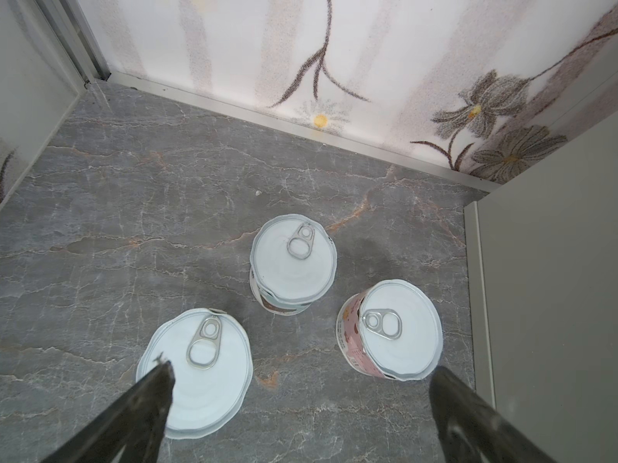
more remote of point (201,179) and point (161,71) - Point (161,71)
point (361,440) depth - 236 mm
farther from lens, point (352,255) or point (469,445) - Point (352,255)
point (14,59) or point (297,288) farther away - Point (14,59)
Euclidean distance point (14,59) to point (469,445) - 456 mm
